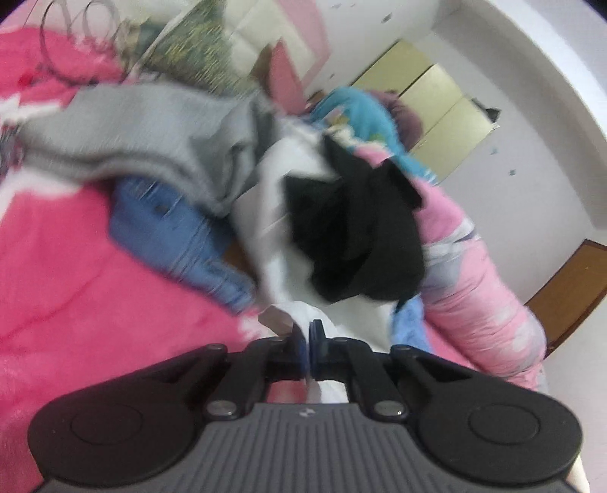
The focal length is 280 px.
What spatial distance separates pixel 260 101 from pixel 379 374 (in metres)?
0.289

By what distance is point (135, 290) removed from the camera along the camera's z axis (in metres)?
0.168

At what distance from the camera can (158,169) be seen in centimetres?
20.6

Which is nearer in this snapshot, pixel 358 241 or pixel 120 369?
pixel 120 369

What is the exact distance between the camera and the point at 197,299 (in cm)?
20.7

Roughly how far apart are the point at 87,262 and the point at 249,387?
0.527 feet

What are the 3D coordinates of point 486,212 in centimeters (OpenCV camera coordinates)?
(164.9, -43.5, 217.6)

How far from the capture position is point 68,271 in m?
0.134

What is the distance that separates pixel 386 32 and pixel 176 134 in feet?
6.773

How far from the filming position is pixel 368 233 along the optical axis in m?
0.261

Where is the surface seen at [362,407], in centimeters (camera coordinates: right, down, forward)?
(1.4, 3.6, 6.1)

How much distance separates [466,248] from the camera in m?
0.623

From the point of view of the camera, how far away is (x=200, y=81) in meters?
0.467

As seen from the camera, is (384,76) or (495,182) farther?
(495,182)

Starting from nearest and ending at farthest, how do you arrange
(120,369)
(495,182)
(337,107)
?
(120,369)
(337,107)
(495,182)

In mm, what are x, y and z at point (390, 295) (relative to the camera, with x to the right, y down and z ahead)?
(98, 41, 314)

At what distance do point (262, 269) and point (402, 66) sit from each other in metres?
2.194

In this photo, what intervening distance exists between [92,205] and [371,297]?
287 millimetres

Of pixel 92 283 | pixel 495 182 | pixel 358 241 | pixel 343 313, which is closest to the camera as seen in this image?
pixel 92 283

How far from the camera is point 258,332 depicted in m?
0.230

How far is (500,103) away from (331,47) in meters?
1.729

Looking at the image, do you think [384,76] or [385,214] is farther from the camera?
[384,76]

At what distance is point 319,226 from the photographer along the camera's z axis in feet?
0.828
